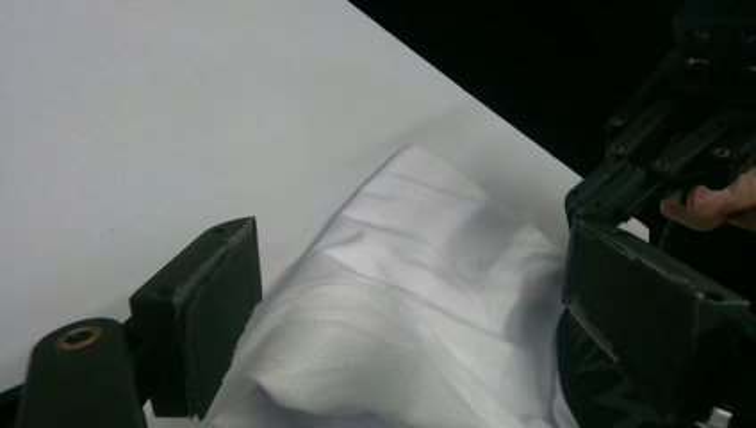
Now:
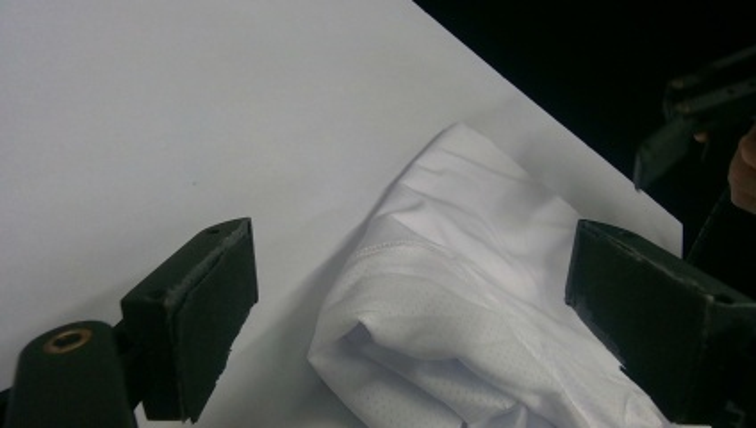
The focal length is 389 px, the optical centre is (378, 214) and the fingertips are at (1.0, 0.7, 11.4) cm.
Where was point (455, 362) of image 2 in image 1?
[371, 415]
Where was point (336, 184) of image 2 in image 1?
[272, 219]
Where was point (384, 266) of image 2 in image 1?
[301, 311]
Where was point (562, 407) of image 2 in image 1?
out of view
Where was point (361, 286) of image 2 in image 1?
[273, 336]
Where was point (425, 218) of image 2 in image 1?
[361, 250]
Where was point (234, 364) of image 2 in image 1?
out of view
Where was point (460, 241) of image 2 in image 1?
[401, 271]
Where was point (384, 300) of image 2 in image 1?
[292, 352]
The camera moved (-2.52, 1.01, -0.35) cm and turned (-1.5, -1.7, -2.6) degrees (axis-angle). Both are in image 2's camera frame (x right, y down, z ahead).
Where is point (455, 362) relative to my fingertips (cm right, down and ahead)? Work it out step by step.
Match in image 1: (371, 415)
Lens distortion: small
With the camera's turn undone = (371, 415) rotated by (1.5, 1.7, 2.6) degrees = (374, 402)
Shift in x = 374 − 455 = -81 px
Pixels from centre = 374 − 378 = -4 px
Depth = (focal length × move right − pixels from centre × move ahead) ÷ shift = (389 × (-2.52) − (-4) × (-0.35)) ÷ (-81) = (-980.28 − 1.4) ÷ (-81) = -981.68 ÷ (-81) = 12.1 cm
Right of the camera = (x − centre x) × depth ÷ focal length = (455 − 378) × 12.1 ÷ 389 = 2.4 cm
Down from the camera = (y − centre y) × depth ÷ focal length = (362 − 214) × 12.1 ÷ 389 = 4.6 cm
From the fingertips = (right, down, depth) − fingertips = (2.4, 4.6, 12.1) − (1.0, 0.7, 11.4) = (1.4, 3.9, 0.7) cm
Between the fingers? no
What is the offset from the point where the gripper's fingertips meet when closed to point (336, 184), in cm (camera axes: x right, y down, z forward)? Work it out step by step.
Match in image 1: (272, 219)
Lens distortion: small
With the camera's turn undone = (272, 219) rotated by (1.5, 1.7, 2.6) degrees = (284, 204)
Shift in x = 284 − 336 = -52 px
Pixels from centre = 284 − 378 = -94 px
Depth = (focal length × move right − pixels from centre × move ahead) ÷ shift = (389 × (-2.52) − (-94) × (-0.35)) ÷ (-52) = (-980.28 − 32.9) ÷ (-52) = -1013.18 ÷ (-52) = 19.5 cm
Right of the camera = (x − centre x) × depth ÷ focal length = (336 − 378) × 19.5 ÷ 389 = -2.1 cm
Down from the camera = (y − centre y) × depth ÷ focal length = (184 − 214) × 19.5 ÷ 389 = -1.5 cm
From the fingertips = (right, down, depth) − fingertips = (-2.1, -1.5, 19.5) − (1.0, 0.7, 11.4) = (-3.1, -2.2, 8.1) cm
Between the fingers? no
